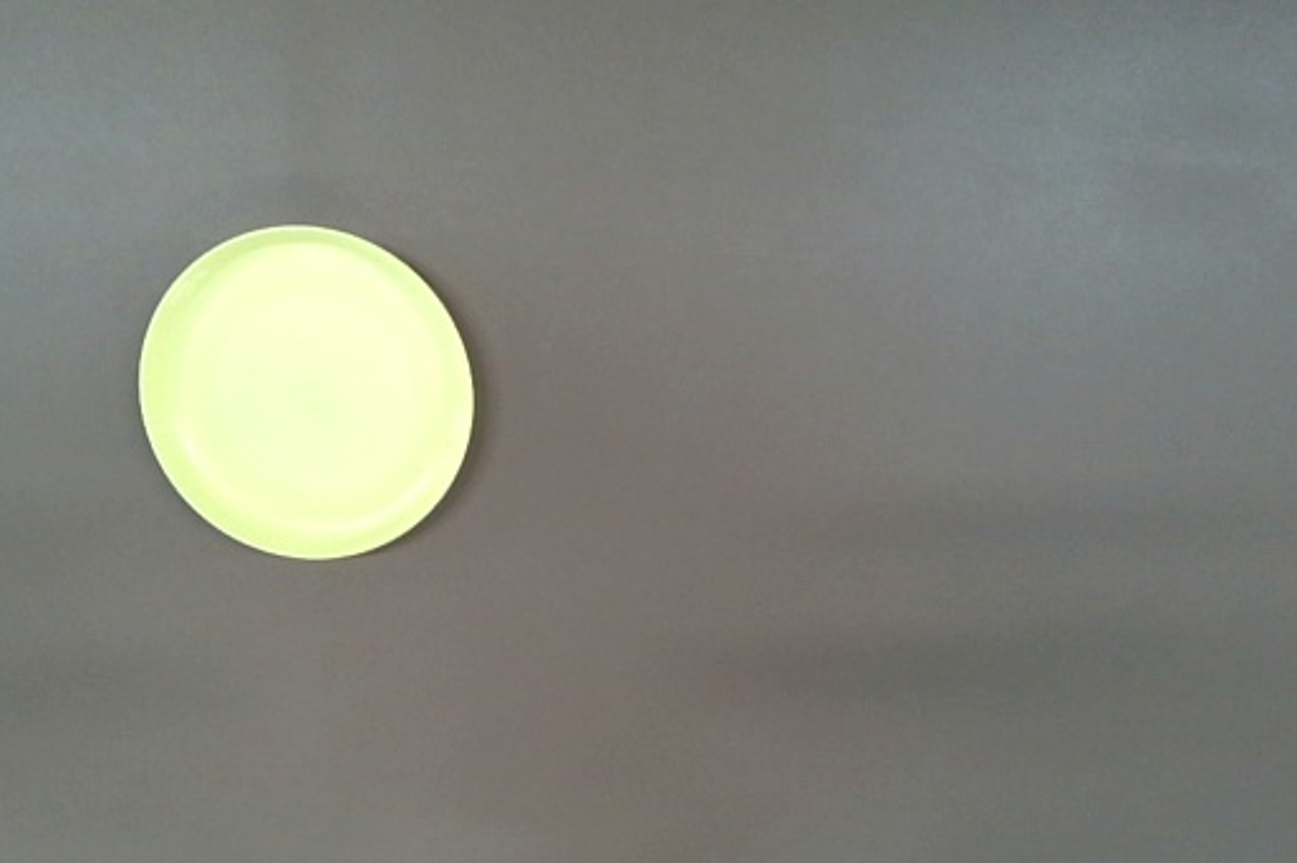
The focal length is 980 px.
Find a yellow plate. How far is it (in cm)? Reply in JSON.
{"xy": [306, 372], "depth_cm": 55.5}
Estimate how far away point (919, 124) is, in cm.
53.0
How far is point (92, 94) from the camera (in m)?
0.52
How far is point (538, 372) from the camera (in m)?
0.56
